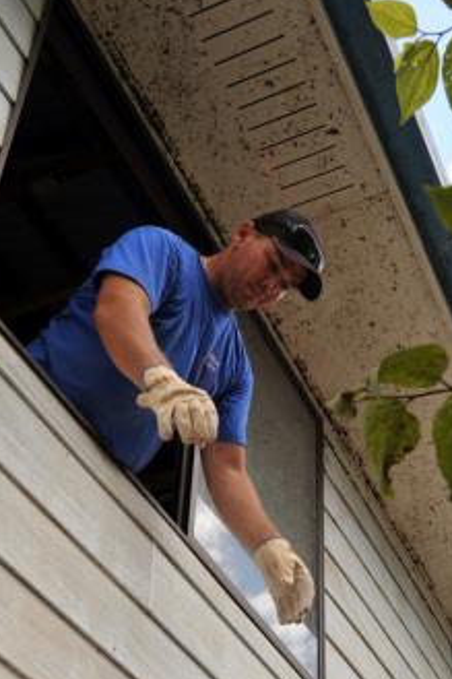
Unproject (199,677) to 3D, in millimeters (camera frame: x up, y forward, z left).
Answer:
(-776, 2544, 65)

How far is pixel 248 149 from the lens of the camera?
337 centimetres

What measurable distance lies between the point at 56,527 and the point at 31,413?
227 mm

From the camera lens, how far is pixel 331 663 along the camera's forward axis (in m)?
3.42

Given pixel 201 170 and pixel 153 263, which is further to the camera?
pixel 201 170

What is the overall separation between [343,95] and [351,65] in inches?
3.8

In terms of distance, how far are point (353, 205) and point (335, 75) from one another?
1.41ft

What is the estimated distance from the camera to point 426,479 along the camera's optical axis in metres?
4.31

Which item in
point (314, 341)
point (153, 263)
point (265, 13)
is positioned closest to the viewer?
point (153, 263)

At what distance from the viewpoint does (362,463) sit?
14.1 ft

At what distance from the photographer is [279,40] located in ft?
10.2

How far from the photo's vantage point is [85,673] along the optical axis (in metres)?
2.11

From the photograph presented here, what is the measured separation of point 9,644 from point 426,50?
1.25m

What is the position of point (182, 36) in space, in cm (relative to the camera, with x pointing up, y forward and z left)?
(78, 313, 11)

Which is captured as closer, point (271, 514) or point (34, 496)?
point (34, 496)

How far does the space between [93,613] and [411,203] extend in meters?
1.74

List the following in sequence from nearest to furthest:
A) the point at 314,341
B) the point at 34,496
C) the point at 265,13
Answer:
1. the point at 34,496
2. the point at 265,13
3. the point at 314,341

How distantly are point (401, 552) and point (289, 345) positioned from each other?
1.20 metres

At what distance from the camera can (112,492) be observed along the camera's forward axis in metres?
2.43

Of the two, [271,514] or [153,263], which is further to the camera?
[271,514]

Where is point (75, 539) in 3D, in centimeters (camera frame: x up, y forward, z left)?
(-39, 223, 30)

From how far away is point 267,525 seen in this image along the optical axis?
9.16ft

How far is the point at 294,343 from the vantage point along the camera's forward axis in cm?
388
